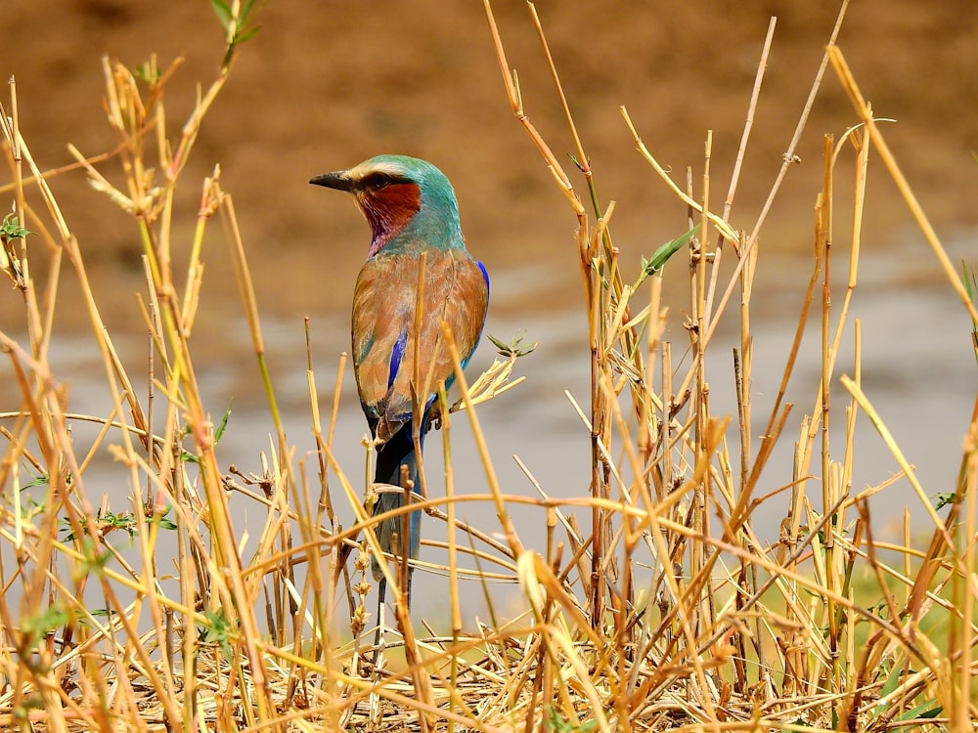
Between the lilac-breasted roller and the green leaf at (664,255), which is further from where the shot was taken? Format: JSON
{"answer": "lilac-breasted roller"}

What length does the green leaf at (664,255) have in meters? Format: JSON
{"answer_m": 0.05}

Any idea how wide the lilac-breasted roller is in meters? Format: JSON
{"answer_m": 0.09}

